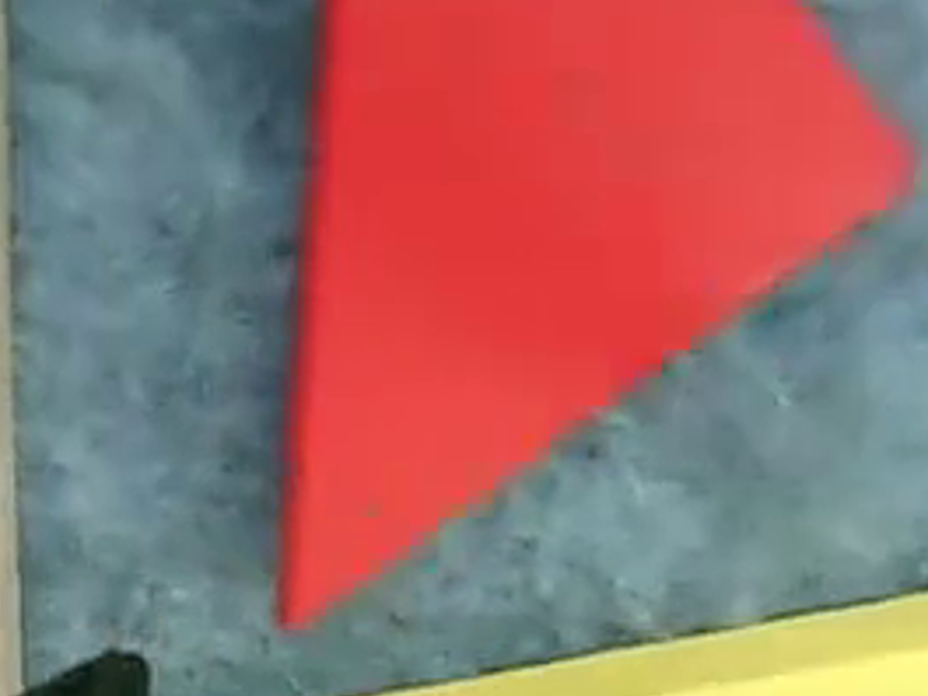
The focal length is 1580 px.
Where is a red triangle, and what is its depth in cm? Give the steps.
Pixel: (590, 127)
Edges: (320, 89), (896, 135)
Apparent size = sqrt((896 - 320)^2 + (135 - 89)^2) = 578 px
True size: about 4.6 cm
Distance from the camera = focal length * true size / apparent size = 1580 * 4.6 / 578 = 12.6 cm
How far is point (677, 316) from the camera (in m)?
0.133
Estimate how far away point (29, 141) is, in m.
0.135
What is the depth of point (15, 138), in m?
0.136
